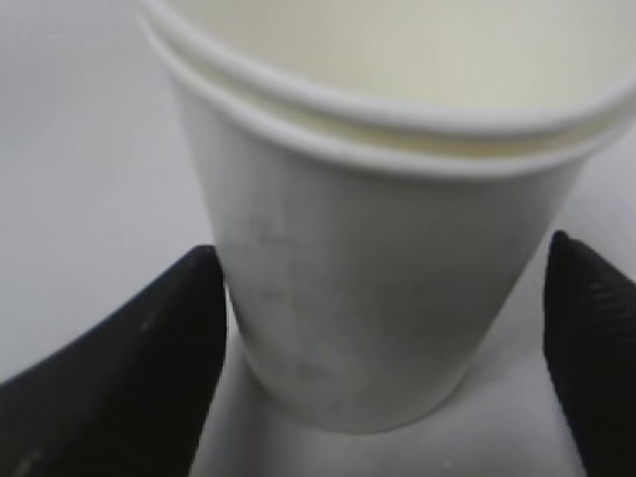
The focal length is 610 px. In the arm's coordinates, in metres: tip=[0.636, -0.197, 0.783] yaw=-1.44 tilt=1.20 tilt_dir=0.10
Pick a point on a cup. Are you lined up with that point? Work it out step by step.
Cup: at (391, 208)
Spot straight below the gripper: (377, 337)
Gap right in the image ~ -0.005 m (measured parallel to the ground, though from here the point appears right of the landing spot)
Gap up in the image ~ -0.021 m (measured parallel to the ground, though from here the point appears above the landing spot)
Image right, in the arm's axes = (cos(yaw), sin(yaw)) = (cos(-1.44), sin(-1.44)) = (0.130, -0.991)
Image up, in the arm's axes = (-sin(yaw), cos(yaw)) = (0.991, 0.130)
Move = gap right * image right + gap up * image up = -0.005 * (0.130, -0.991) + (-0.021) * (0.991, 0.130) = (-0.021, 0.002) m
Goal = tip + move = (0.636, -0.197) + (-0.021, 0.002) = (0.615, -0.195) m
Length of the move = sqrt((-0.021)**2 + 0.002**2) = 0.021 m
Lined up (within 0.02 m)? 0.021 >= 0.02, so no
